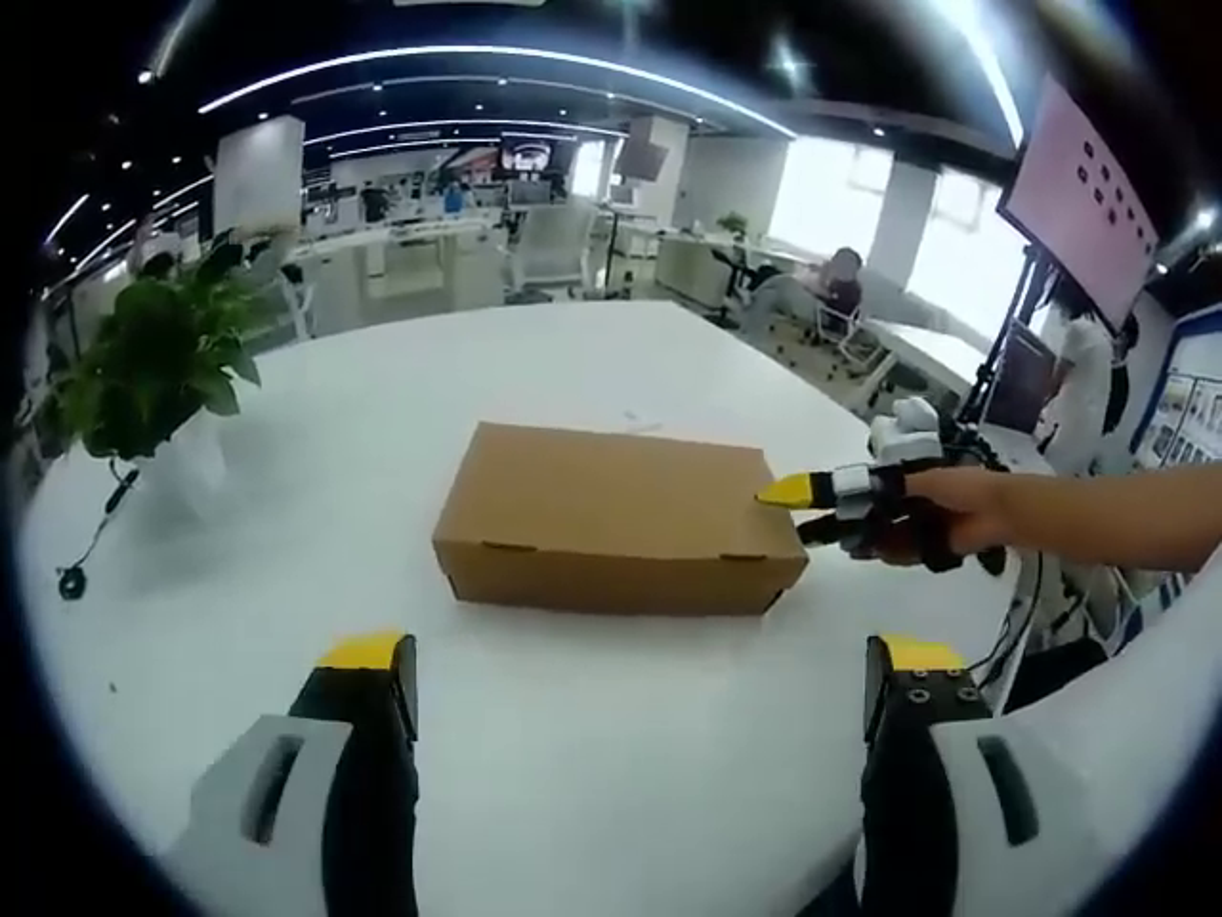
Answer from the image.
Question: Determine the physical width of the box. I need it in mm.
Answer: 168

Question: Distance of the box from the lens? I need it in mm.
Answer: 309

